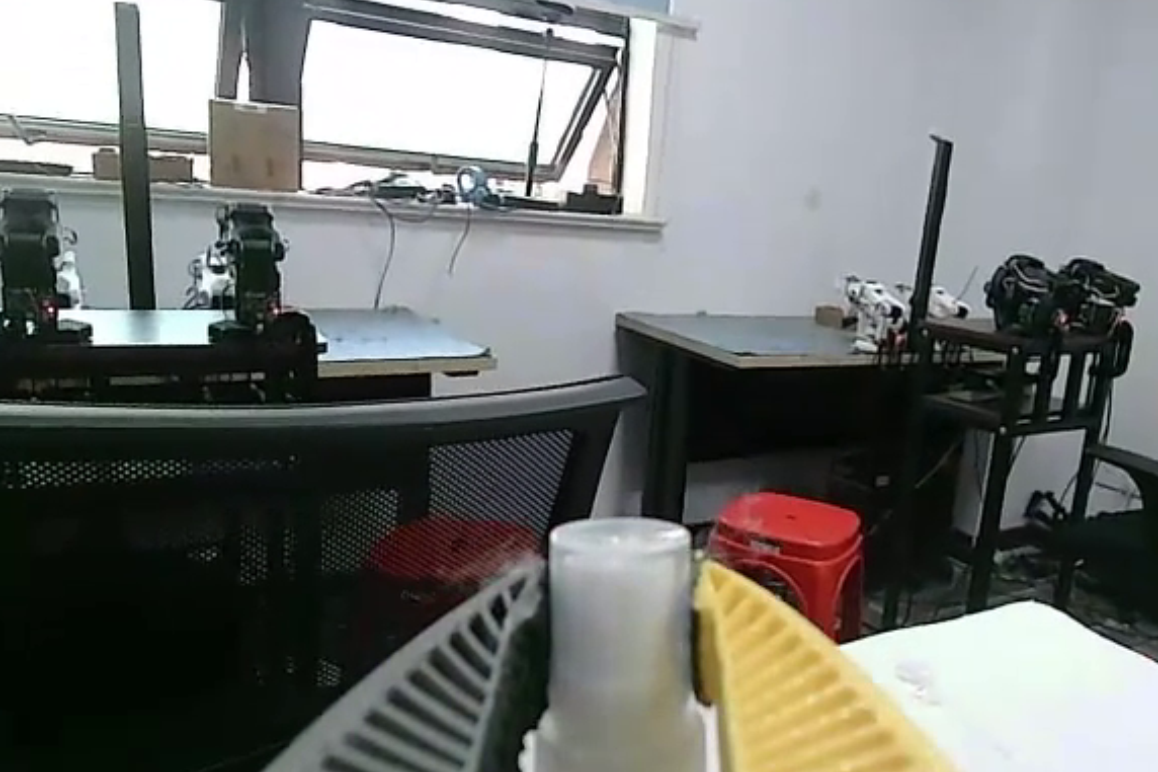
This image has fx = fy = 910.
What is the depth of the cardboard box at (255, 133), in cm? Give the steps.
Real size ~ 19.1 cm
Edges: (252, 187), (257, 104)
Size in the image = sqrt((257 - 252)**2 + (187 - 104)**2) = 83 px
Distance from the camera = focal length * real size / size in the image = 910 * 19.1 / 83 = 209.4 cm
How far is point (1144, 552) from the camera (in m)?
1.855
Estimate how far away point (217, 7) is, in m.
2.084
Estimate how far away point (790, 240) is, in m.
2.866
